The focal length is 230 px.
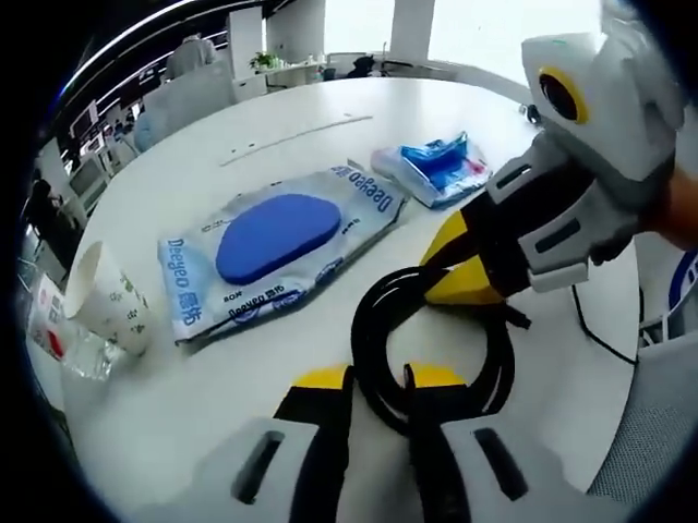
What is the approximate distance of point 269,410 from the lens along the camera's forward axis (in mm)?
107

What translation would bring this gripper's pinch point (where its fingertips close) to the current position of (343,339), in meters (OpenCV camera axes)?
(-0.015, -0.007, 0.013)

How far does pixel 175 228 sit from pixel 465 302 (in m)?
0.297

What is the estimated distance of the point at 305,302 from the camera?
5.96 inches

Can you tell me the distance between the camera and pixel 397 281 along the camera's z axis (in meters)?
0.150

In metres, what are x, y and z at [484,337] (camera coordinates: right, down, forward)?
(0.078, 0.047, 0.139)

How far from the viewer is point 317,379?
8.9cm

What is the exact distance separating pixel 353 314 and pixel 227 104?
1.172 metres

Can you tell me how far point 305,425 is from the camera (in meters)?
0.062

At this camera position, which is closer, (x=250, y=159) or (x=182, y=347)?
(x=182, y=347)

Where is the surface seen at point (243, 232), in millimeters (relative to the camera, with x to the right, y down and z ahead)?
(-105, -30, 168)

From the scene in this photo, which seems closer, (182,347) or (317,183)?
(182,347)

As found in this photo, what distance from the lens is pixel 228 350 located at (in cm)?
12.6

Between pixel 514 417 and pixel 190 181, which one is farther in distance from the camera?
pixel 190 181

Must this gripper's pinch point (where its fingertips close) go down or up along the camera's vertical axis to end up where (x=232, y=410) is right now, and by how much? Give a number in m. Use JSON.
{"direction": "down", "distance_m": 0.037}

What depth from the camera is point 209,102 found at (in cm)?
64.4

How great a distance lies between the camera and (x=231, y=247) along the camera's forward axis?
0.521 ft

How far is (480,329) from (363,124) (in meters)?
0.373

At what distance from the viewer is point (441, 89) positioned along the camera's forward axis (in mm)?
720

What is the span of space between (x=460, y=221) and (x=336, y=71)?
2729 millimetres

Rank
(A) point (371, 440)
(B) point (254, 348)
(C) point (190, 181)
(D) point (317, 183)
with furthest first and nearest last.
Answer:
(C) point (190, 181), (D) point (317, 183), (B) point (254, 348), (A) point (371, 440)

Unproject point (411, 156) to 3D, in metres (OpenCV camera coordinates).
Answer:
(0.040, -0.110, 0.206)

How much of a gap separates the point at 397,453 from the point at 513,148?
1.692 ft

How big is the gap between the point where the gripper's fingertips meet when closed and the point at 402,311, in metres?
0.040

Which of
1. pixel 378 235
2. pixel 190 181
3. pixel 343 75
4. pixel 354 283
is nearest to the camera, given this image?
pixel 354 283

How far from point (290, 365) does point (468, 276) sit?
0.376ft

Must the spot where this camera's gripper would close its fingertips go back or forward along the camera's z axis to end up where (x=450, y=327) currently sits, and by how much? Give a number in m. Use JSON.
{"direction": "forward", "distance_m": 0.019}
